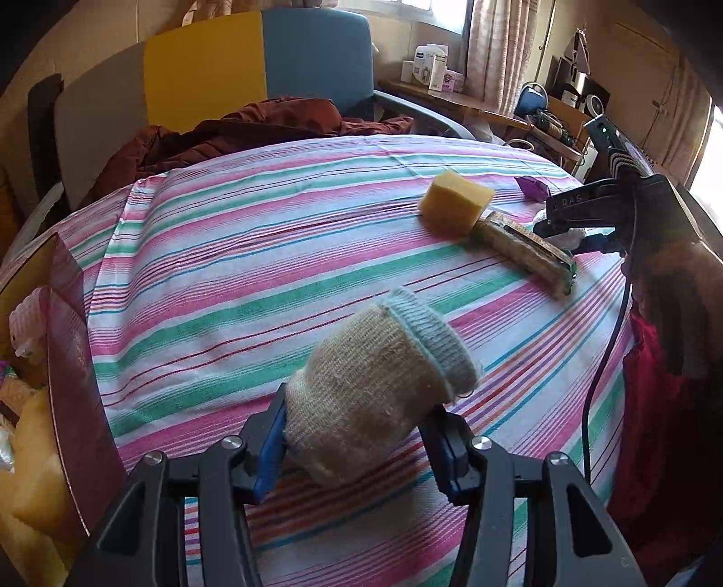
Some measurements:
Which is farther from the spot the photo was taken from, point [307, 238] or point [438, 403]? -> Point [307, 238]
Is point [262, 472] set back farther from the camera than point [228, 203]? Reply YES or NO. -> NO
Camera-to-point [558, 476] range? Round it. Say it as you would aloud. -> Five centimetres
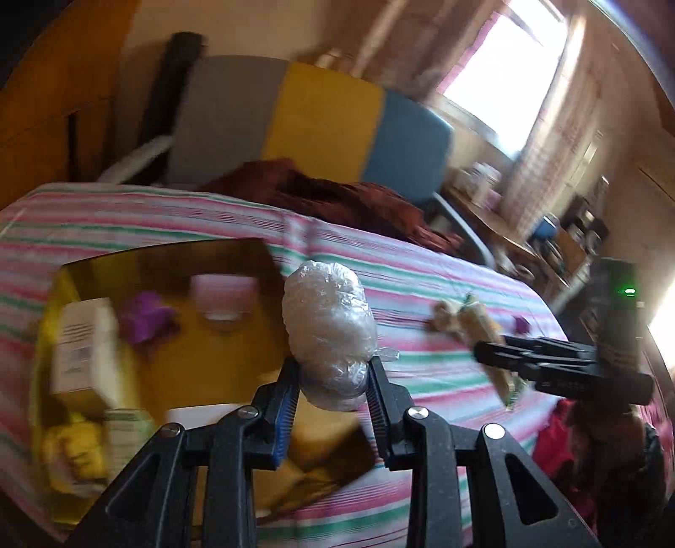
Which is farther from the spot the photo was taken from, point [554, 301] or point [230, 296]? -> Point [554, 301]
Is point [337, 358] set back farther from the camera than point [544, 265]? Reply YES or NO. -> NO
Camera-to-point [178, 318] range? Round it. Say it as you would aloud. -> Twenty-five centimetres
